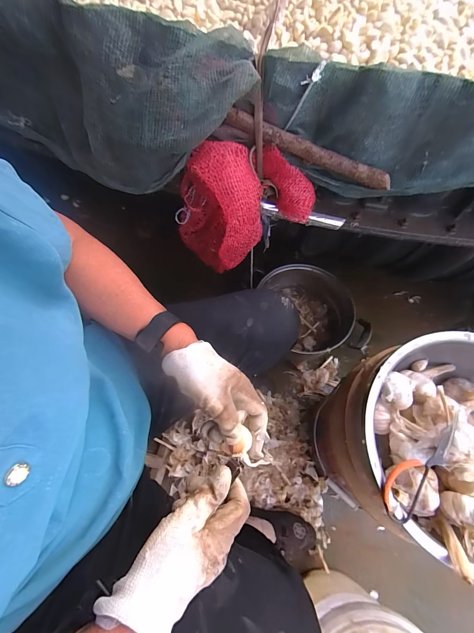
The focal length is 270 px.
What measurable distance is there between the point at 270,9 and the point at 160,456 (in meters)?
1.079

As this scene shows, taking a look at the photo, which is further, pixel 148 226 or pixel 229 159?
pixel 148 226

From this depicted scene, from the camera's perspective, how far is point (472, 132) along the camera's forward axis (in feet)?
1.218

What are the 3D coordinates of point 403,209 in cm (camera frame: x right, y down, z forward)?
(29.5, -18.9, 48.7)

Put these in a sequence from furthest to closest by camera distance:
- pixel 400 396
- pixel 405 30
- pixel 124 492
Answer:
pixel 405 30
pixel 400 396
pixel 124 492

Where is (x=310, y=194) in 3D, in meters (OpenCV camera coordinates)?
(0.119, -0.198, 0.445)

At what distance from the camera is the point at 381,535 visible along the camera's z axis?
663 millimetres

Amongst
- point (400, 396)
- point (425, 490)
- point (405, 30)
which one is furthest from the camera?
point (405, 30)

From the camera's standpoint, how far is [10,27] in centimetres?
38.4

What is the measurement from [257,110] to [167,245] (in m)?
0.804

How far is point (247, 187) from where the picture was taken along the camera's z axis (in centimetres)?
40.9

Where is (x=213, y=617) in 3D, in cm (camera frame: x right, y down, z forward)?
(-2.3, 29.4, 26.8)

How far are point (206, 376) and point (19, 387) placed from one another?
0.532 feet

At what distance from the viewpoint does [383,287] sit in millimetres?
974

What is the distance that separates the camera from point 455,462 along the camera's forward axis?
0.366 meters

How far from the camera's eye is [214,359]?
0.314 metres

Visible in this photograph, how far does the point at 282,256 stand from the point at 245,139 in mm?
598

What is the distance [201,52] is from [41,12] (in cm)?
23.6

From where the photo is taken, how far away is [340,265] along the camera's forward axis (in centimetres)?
80.4

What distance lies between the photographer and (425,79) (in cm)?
36.0

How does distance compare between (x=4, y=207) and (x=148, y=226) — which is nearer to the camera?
(x=4, y=207)

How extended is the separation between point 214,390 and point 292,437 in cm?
51.9

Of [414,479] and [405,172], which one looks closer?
[414,479]
